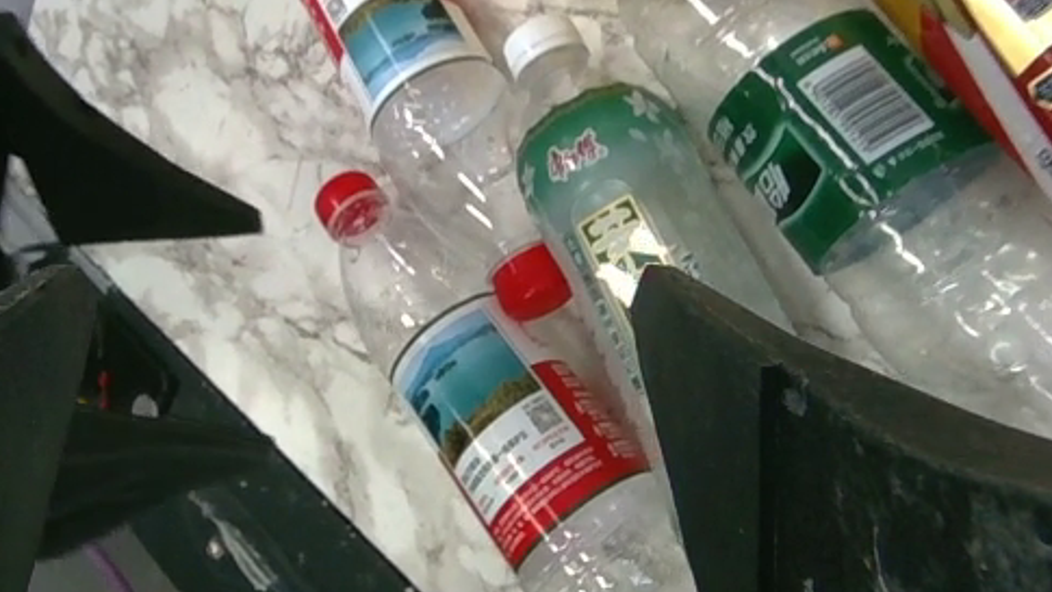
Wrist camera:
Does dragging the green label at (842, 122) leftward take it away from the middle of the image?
No.
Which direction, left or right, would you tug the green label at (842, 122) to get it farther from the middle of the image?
Right.
